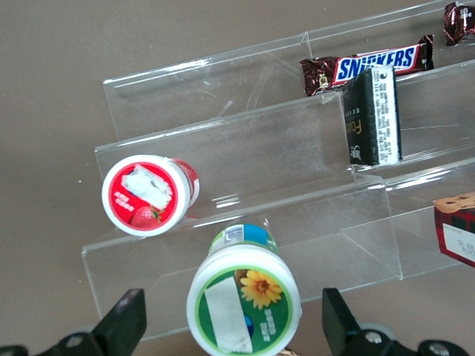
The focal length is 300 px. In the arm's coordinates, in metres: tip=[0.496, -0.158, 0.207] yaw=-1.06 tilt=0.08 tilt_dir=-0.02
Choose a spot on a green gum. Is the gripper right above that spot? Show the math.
Green gum: pixel (243, 303)
Where the gripper would land: (235, 291)
Gap right in the picture ≈ 0.004 m
Gap up in the picture ≈ 0.000 m
Picture right, in the arm's axes = (cos(yaw), sin(yaw)) = (cos(-1.06), sin(-1.06)) = (0.489, -0.872)
Picture up, in the arm's axes = (-sin(yaw), cos(yaw)) = (0.872, 0.489)
Move = gap right × picture right + gap up × picture up = 0.004 × (0.489, -0.872) + 0.000 × (0.872, 0.489) = (0.002, -0.003) m
Target = tip + move = (0.496, -0.158) + (0.002, -0.003) = (0.498, -0.161) m
Distance to move = √(0.002² + (-0.003)²) = 0.004 m
Lined up (within 0.02 m)? 0.004 < 0.02, so yes
